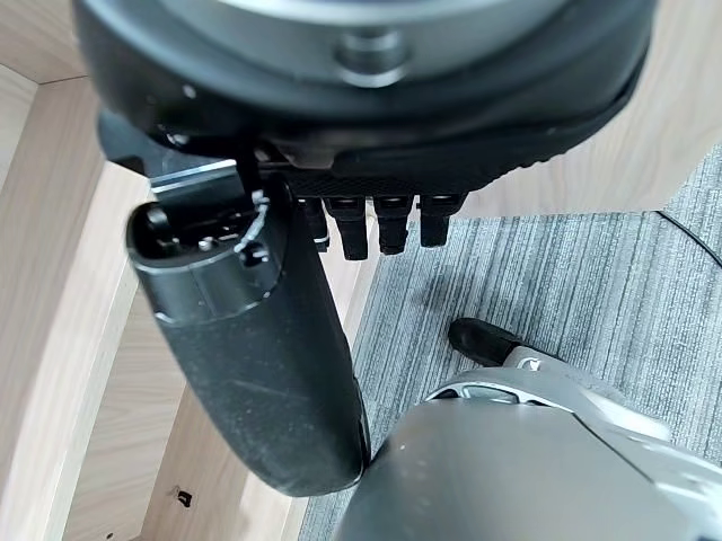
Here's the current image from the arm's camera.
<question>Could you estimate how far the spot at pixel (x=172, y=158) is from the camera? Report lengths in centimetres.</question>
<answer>5.5 cm.</answer>
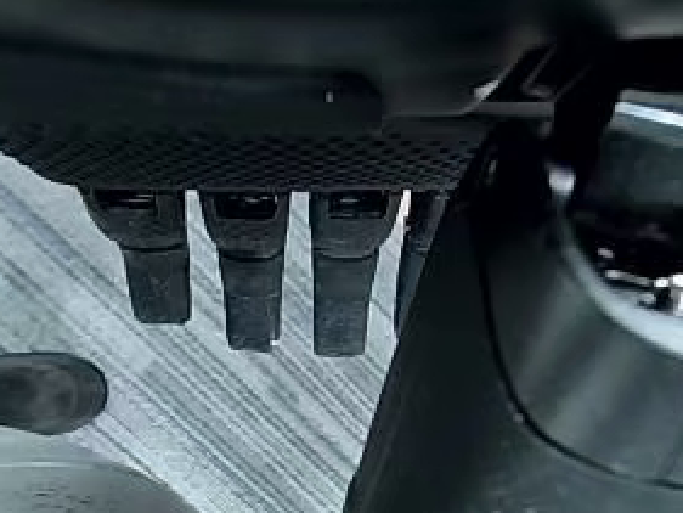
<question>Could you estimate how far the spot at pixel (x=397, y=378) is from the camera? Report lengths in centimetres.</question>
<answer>7.1 cm.</answer>
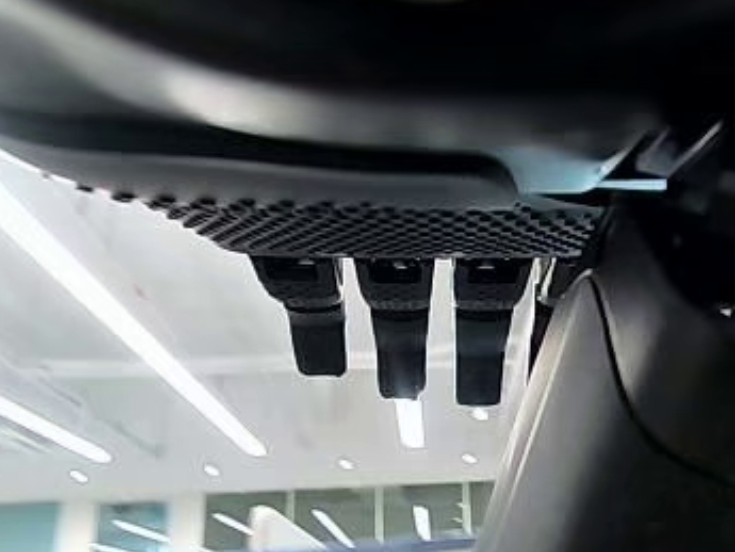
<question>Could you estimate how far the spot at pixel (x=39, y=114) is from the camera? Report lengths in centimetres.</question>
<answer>6.3 cm.</answer>
